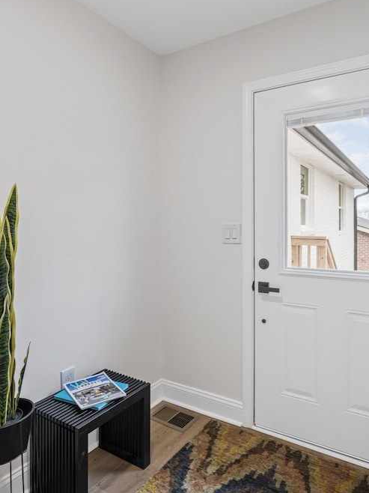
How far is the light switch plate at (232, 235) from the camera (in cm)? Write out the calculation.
Edge pixels: (231, 224), (231, 244)
Physical size ≈ 12.7 cm
Apparent size = 244 − 224 = 20 px
Focal length ≈ 380 px
Distance = focal length × physical size / apparent size = 380 × 12.7 / 20 = 241.3 cm
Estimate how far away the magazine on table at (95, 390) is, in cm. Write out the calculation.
Edge pixels: (64, 386), (126, 395)
Physical size ≈ 30.8 cm
Apparent size = √((126 − 64)² + (395 − 386)²) = 63 px
Distance = focal length × physical size / apparent size = 380 × 30.8 / 63 = 185.8 cm
